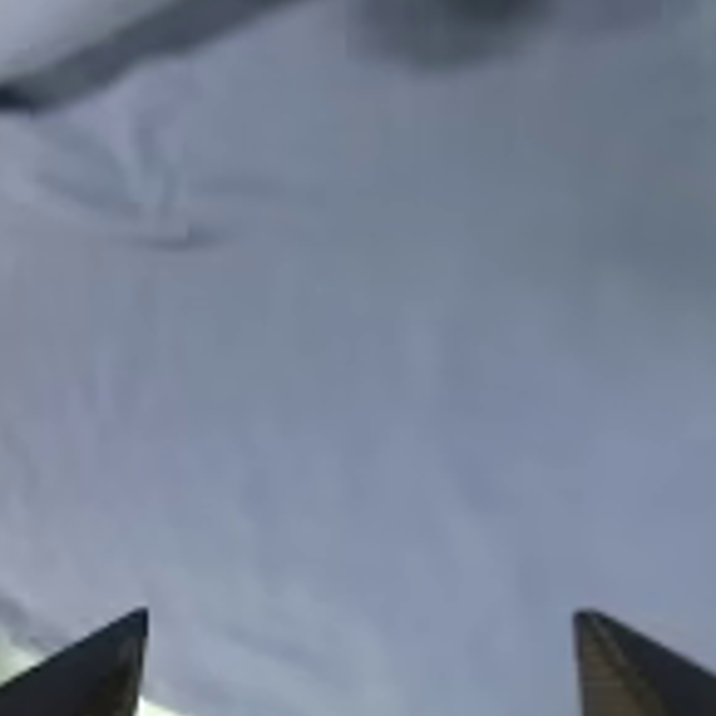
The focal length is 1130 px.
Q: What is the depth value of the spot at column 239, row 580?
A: The depth is 33.0 cm.
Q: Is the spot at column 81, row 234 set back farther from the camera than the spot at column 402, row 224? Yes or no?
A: yes
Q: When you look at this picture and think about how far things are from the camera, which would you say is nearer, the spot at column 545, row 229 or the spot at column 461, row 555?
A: the spot at column 545, row 229
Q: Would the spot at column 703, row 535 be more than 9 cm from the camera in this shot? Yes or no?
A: yes
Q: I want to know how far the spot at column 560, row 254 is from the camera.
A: It's roughly 22.5 cm from the lens.
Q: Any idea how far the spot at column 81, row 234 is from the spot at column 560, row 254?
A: It comes to 15.9 cm.
